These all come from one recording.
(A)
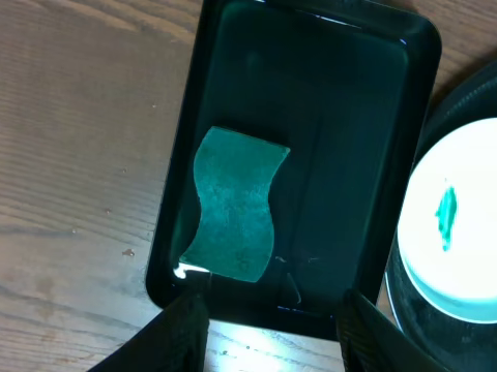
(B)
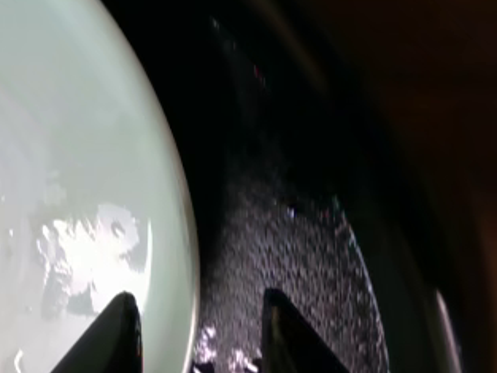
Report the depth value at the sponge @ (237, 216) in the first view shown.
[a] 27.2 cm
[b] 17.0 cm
a
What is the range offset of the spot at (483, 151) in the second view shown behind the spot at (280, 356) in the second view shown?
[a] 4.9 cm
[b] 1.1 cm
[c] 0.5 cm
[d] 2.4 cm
a
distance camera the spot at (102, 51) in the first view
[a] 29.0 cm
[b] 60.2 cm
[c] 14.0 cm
a
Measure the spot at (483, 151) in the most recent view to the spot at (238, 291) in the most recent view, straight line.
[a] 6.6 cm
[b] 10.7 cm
a
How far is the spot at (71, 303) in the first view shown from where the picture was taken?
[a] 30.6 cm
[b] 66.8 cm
a
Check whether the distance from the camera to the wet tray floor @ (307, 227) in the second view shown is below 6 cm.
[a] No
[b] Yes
a
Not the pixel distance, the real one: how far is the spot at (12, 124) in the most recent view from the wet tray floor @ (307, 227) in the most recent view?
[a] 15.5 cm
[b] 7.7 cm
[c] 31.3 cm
b
